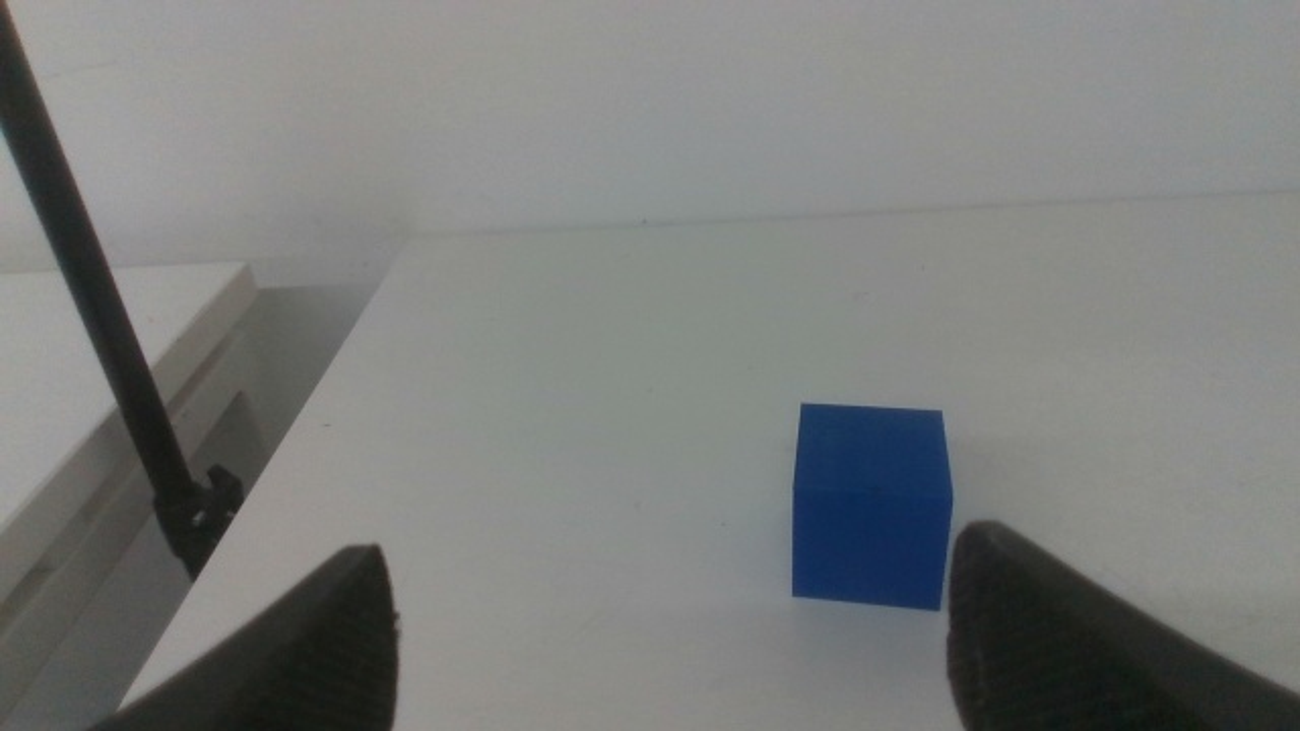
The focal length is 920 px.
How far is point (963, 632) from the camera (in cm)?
11.4
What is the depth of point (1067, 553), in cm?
34.1
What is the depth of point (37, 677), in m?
0.431
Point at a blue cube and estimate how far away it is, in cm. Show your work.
Location: (870, 504)
Edges: (863, 603), (880, 406)
Span in the image = √((880 - 863)² + (603 - 406)²) = 198 px
Actual span ≈ 7.0 cm
Distance from the camera = focal length × actual span / span in the image = 920 × 7.0 / 198 = 32.5 cm
